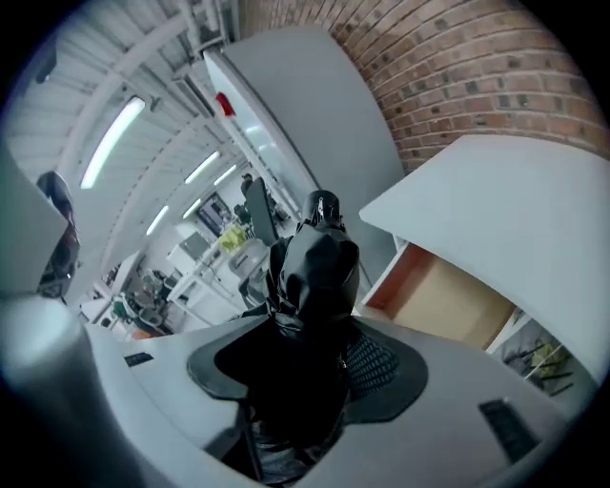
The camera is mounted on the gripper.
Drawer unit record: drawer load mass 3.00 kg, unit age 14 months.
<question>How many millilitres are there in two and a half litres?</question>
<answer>There are 2,500 millilitres in two and a half litres.</answer>
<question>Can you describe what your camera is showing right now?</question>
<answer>A fisheye view of a bright indoor workspace, with a black object held upright in the centre, an open drawer in a white unit on the right, a brick wall, and chairs and tables in the background.</answer>
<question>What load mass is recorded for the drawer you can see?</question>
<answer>3.00 kg</answer>
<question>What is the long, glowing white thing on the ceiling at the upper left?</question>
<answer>A ceiling light</answer>
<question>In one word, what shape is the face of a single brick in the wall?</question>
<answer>Rectangular</answer>
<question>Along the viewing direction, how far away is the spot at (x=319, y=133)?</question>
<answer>468 mm</answer>
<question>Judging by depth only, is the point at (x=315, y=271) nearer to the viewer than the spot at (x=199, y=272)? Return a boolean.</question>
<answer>true</answer>
